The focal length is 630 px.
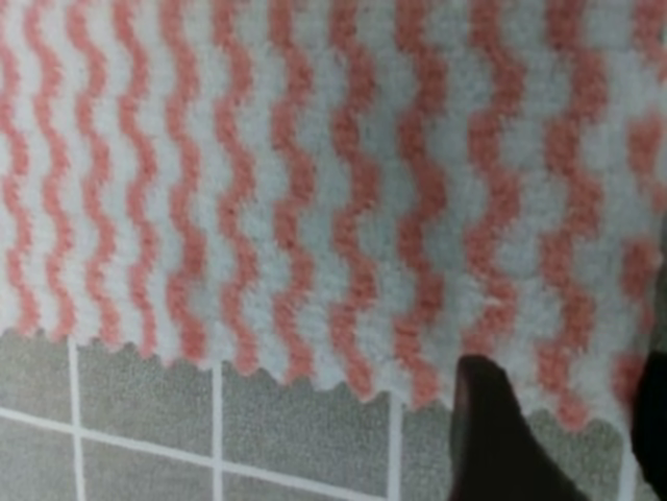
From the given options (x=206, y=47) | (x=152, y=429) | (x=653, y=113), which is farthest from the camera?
(x=152, y=429)

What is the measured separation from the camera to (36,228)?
0.176 metres

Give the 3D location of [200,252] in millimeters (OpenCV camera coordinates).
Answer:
(-30, -4, 156)

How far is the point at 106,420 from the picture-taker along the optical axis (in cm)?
18.1

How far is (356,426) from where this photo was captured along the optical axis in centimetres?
15.0

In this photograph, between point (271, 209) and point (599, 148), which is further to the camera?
point (271, 209)

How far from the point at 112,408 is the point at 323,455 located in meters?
0.065

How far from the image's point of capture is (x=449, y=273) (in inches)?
5.22

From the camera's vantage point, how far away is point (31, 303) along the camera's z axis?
0.598ft

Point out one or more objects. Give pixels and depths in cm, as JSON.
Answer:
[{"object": "pink towel", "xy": [291, 187], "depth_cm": 14.3}]

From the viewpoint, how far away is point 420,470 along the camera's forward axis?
145 mm

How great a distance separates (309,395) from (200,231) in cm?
4.8

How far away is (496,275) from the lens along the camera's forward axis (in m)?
0.129

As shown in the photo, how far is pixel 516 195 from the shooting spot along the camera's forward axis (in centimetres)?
12.5

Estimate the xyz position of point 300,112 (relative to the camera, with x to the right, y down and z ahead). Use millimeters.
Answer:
(-5, -34, 139)

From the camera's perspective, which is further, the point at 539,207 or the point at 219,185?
the point at 219,185

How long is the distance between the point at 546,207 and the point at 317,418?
0.072 metres

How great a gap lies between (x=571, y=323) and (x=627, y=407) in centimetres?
1.9
